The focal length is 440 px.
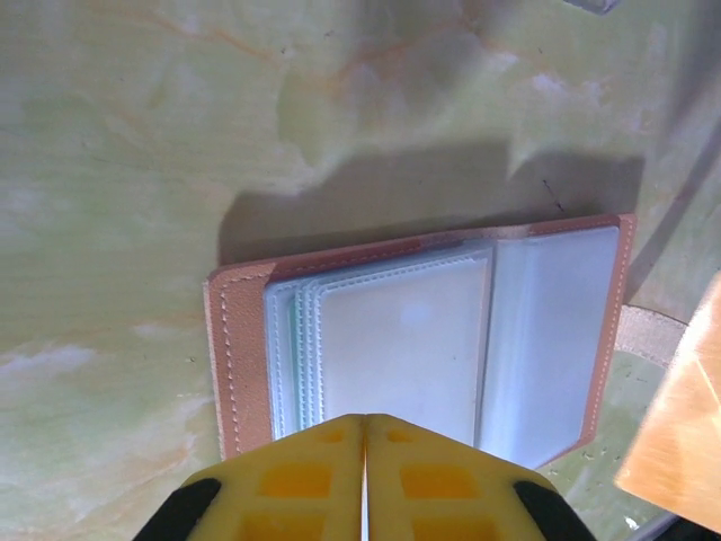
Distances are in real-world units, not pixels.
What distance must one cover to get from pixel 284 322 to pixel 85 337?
41 mm

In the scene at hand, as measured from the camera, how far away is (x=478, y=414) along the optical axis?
144 mm

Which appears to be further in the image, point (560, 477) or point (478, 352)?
point (560, 477)

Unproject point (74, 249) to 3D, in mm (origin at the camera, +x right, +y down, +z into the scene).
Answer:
(-55, -4, 85)

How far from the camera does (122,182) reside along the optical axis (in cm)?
8.6

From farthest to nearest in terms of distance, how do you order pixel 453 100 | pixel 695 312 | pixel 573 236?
pixel 695 312 > pixel 573 236 > pixel 453 100

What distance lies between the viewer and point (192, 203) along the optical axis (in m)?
0.09

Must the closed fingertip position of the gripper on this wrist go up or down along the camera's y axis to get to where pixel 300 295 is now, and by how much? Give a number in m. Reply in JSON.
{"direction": "up", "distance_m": 0.024}

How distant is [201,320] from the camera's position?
10.2 centimetres

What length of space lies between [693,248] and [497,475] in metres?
0.22

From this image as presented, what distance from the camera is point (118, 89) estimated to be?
82 mm

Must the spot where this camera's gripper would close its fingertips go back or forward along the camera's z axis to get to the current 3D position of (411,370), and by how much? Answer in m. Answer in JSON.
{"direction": "forward", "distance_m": 0.028}

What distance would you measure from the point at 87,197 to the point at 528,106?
0.402ft

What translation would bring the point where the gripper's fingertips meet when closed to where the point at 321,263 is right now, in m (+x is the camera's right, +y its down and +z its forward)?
(-0.011, -0.031, 0.012)

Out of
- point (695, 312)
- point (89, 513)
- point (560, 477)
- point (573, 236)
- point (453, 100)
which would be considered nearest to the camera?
point (89, 513)

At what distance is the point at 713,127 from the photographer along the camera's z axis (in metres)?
0.20

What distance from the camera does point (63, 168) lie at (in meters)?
0.08

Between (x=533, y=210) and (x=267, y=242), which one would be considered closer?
(x=267, y=242)

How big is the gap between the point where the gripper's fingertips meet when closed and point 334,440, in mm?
18

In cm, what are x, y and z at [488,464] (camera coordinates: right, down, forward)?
(2.0, 3.1, 6.9)

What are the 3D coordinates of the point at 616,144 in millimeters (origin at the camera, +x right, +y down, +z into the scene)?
(96, -47, 165)

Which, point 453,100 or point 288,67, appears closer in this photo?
point 288,67

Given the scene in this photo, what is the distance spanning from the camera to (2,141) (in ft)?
0.25

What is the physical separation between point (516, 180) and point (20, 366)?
5.44 inches

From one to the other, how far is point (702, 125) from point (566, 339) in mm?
120

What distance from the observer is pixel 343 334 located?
0.357ft

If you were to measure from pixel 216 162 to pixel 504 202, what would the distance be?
3.55 inches
